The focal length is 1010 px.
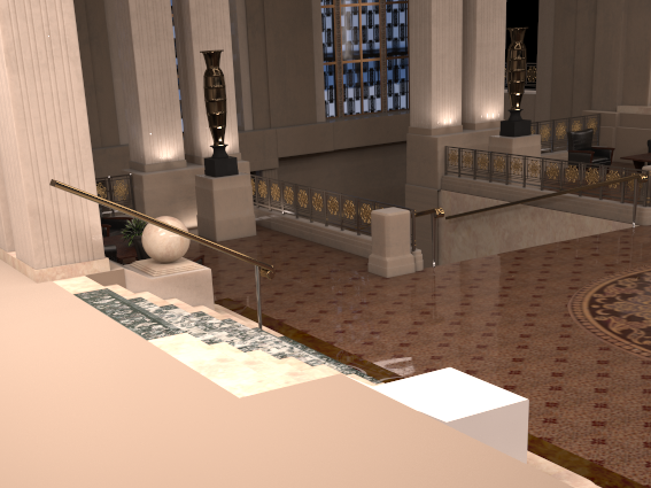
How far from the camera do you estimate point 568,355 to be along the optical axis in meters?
9.89

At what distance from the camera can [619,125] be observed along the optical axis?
2202cm

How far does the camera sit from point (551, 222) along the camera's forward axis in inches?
680

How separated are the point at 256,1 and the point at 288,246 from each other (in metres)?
11.1

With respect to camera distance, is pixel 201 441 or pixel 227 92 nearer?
pixel 201 441

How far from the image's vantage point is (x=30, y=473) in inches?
209

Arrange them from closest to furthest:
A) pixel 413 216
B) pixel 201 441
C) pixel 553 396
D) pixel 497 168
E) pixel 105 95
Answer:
pixel 201 441 → pixel 553 396 → pixel 413 216 → pixel 497 168 → pixel 105 95

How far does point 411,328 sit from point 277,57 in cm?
1555

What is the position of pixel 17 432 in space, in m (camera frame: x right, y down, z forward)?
(-1.85, 1.12, 5.92)

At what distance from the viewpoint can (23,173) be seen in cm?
949

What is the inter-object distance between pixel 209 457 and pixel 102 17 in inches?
754

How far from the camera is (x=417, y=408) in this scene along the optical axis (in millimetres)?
6440

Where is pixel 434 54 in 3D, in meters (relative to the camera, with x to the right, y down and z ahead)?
(1.99, -3.40, 19.61)

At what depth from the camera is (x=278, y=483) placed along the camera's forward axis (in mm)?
5073

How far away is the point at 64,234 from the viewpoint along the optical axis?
32.1 ft

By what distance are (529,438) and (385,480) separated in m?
3.17

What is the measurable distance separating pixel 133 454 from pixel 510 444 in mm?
2496

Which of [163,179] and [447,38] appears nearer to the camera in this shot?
[163,179]

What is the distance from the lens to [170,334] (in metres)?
7.79

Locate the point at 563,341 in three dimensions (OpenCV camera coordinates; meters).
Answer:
(2.40, 0.99, 10.32)

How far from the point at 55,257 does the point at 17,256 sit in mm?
662

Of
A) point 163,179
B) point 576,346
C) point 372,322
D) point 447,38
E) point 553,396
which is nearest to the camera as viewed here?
point 553,396

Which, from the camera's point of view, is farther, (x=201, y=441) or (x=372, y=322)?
(x=372, y=322)
